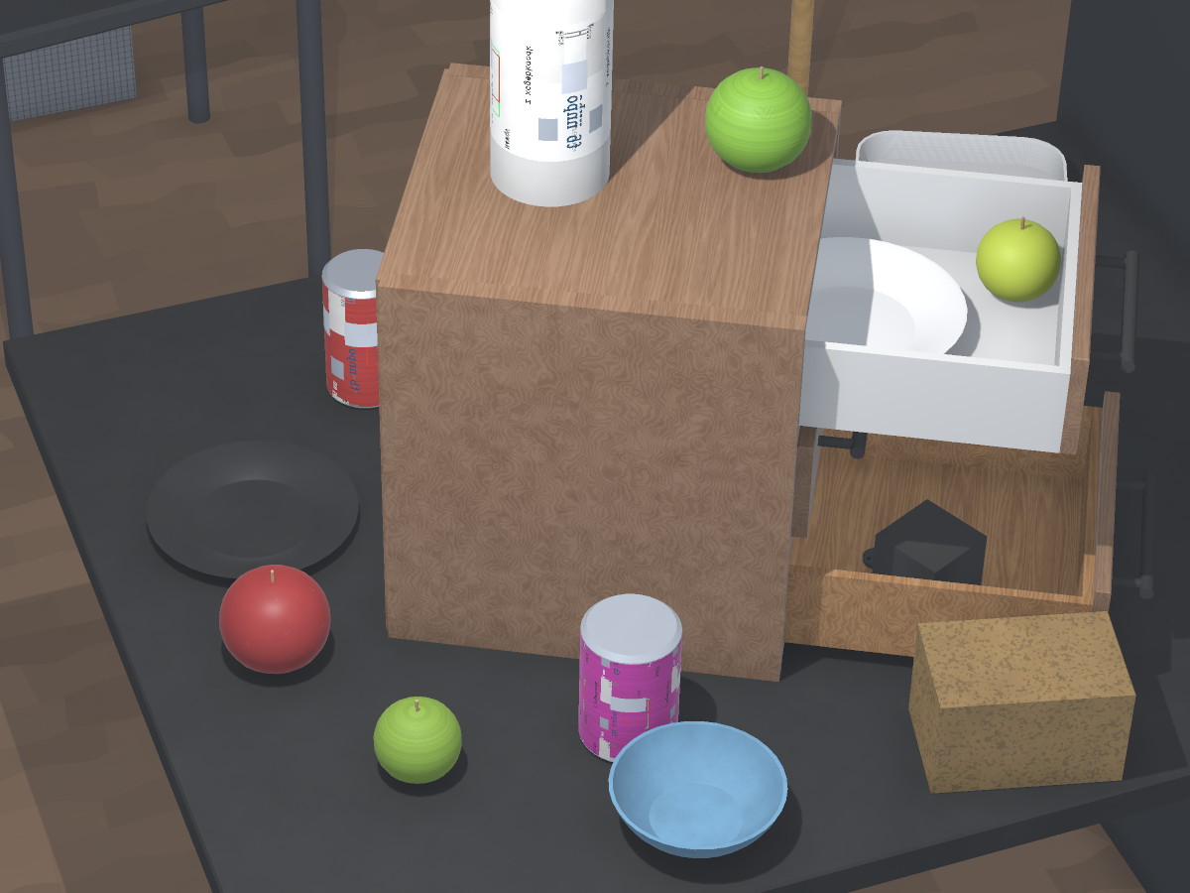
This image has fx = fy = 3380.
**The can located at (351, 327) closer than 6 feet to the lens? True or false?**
false

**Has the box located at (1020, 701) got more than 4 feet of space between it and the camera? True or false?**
true

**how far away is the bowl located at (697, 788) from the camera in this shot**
8.1 feet

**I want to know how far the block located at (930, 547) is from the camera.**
8.4 feet

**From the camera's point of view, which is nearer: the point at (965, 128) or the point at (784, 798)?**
the point at (784, 798)

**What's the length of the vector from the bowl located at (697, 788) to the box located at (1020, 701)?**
0.8 feet

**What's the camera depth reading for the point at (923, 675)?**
8.1 feet

